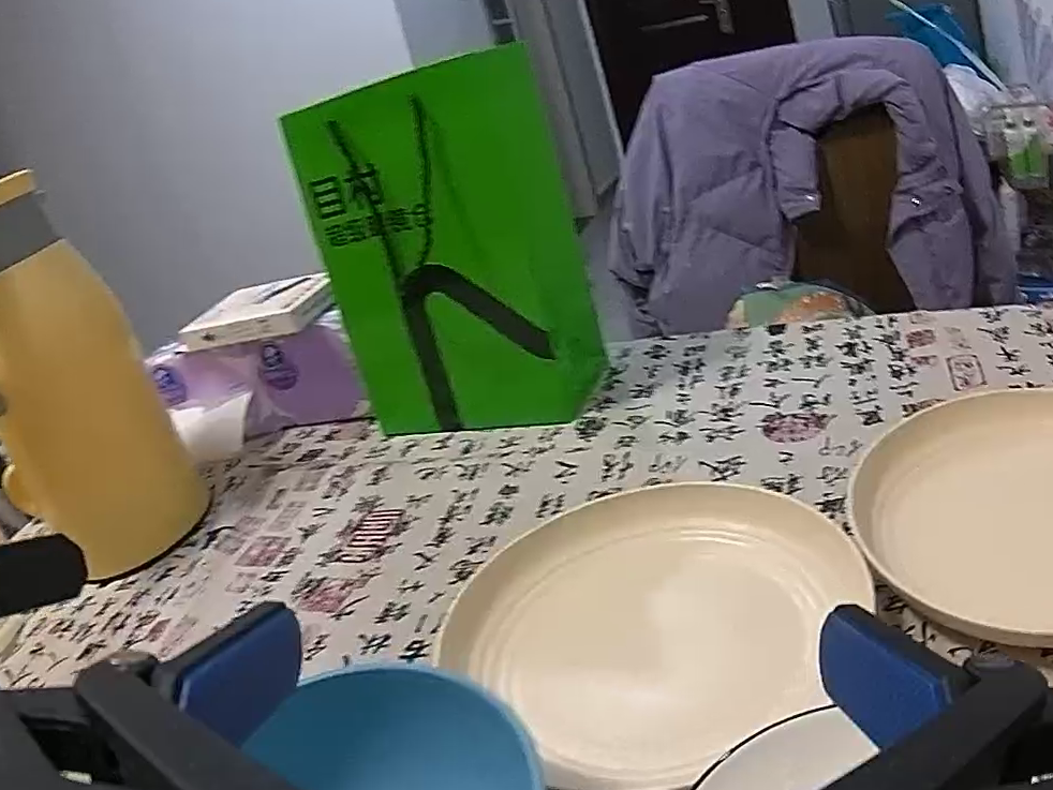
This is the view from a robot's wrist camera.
**Looking at the green paper bag at <432, 192>, how wide is it?**
I'd put it at 19.5 centimeters.

**Please determine how far apart the green paper bag at <432, 192> and the purple jacket at <718, 173> are.**
Looks like 71.2 centimeters.

**Say the depth of the green paper bag at <432, 192>.**
Around 54.5 centimeters.

**Give the depth of the cream plate at <1028, 517> relative to the camera.**
Roughly 37.0 centimeters.

